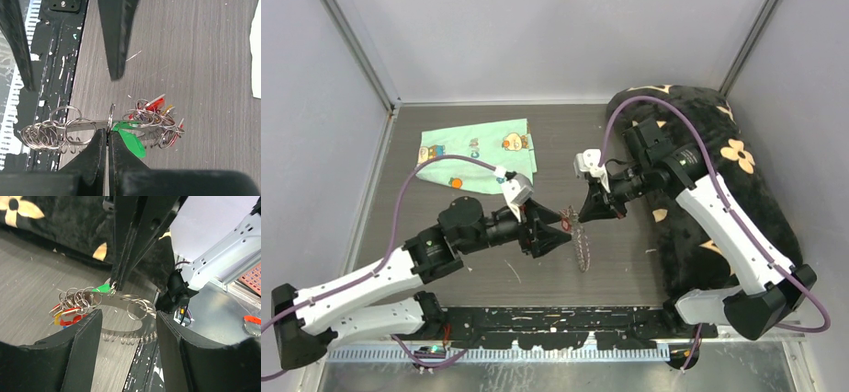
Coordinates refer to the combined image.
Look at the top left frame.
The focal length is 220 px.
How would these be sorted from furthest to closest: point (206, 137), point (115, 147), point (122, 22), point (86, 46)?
1. point (86, 46)
2. point (206, 137)
3. point (122, 22)
4. point (115, 147)

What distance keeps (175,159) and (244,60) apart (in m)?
0.234

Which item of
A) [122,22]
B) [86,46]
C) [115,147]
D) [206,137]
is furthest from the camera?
[86,46]

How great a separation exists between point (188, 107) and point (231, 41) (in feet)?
0.532

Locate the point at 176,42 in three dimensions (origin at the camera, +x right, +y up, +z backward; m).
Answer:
(0.092, 0.112, -0.459)

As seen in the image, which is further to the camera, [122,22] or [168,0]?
[168,0]

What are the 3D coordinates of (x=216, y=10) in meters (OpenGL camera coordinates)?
(0.175, 0.179, -0.475)

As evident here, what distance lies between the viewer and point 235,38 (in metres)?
0.461

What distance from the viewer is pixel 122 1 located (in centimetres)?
12.3

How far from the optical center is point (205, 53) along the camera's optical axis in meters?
0.454

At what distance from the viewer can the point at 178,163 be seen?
0.405 m

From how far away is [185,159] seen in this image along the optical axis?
1.333 feet

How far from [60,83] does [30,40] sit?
120 millimetres

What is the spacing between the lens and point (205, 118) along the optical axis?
0.424m

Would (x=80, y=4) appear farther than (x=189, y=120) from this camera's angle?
Yes

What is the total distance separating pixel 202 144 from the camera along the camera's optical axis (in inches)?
16.24

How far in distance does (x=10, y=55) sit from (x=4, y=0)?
0.402 metres

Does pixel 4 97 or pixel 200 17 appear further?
pixel 200 17

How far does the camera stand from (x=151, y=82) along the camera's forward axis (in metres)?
0.440

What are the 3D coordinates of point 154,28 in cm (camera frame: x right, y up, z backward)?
(4.8, 14.3, -46.7)

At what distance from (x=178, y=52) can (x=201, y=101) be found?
10.8 cm

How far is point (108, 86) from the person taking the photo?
438mm

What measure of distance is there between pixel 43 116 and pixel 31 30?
192mm
